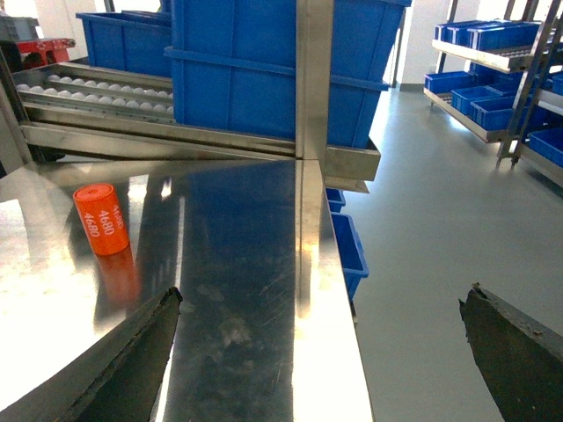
Along its longest axis, how long is the orange-capped cylindrical capacitor at pixel (97, 201) (millimetres)?
Roughly 92 mm
